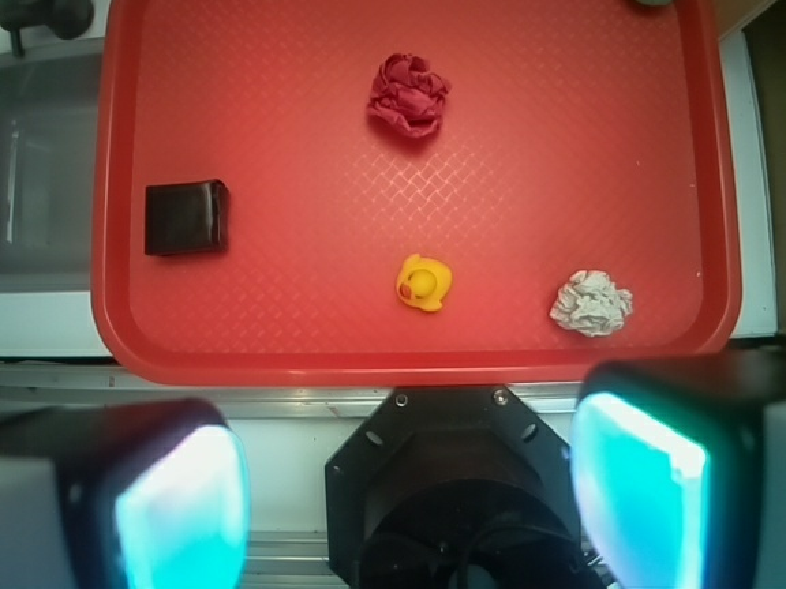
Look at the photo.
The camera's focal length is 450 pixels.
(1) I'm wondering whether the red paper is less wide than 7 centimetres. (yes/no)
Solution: Yes.
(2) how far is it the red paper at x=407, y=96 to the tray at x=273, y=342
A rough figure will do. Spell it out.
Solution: Eighteen centimetres.
